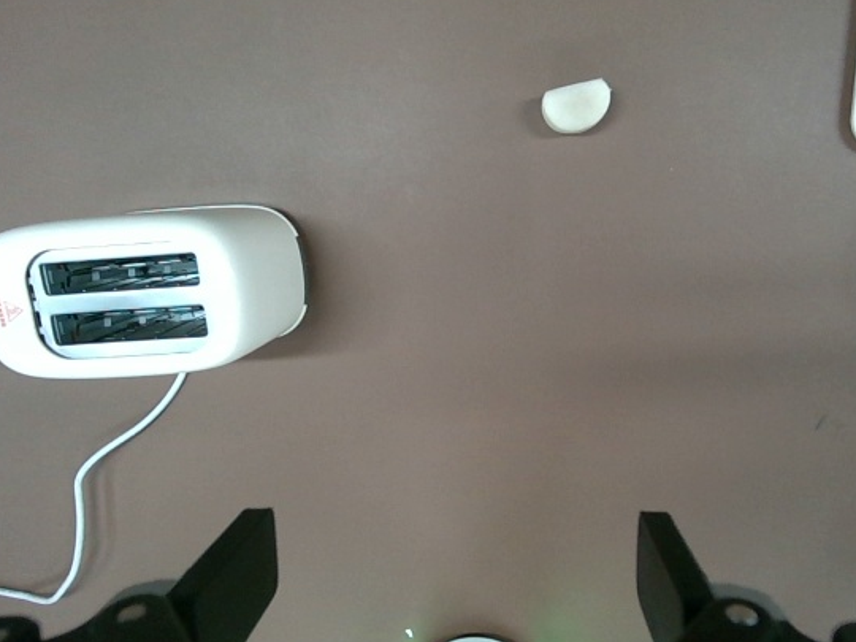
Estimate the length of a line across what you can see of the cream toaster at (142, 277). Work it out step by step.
Physical size ~ 12.9 cm
Opposite edges: (137, 215), (150, 374)
Size in the image = sqrt((150 - 137)**2 + (374 - 215)**2) = 160 px
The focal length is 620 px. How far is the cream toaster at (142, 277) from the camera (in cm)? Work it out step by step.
Distance = focal length * physical size / size in the image = 620 * 12.9 / 160 = 50.0 cm
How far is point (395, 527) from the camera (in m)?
0.686
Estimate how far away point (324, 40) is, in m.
0.589
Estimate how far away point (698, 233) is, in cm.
61.6
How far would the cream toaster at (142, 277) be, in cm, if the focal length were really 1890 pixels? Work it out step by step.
Distance = focal length * physical size / size in the image = 1890 * 12.9 / 160 = 152.4 cm
